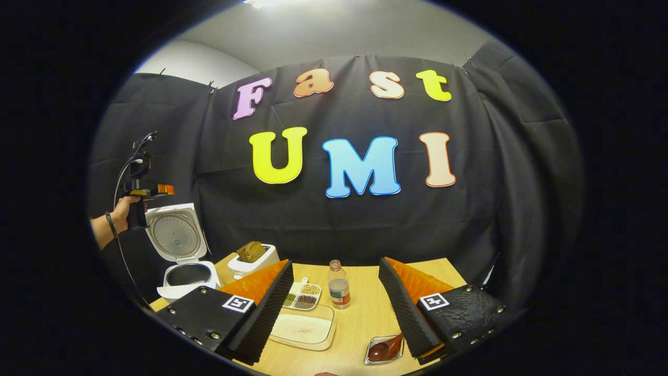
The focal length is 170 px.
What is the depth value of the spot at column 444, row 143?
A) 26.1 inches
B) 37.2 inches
A

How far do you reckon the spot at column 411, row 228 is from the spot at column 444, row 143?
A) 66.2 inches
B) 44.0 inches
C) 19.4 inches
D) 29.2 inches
C

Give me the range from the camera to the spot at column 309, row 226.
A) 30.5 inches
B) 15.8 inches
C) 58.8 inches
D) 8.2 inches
A

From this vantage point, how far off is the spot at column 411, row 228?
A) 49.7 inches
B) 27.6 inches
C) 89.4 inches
B

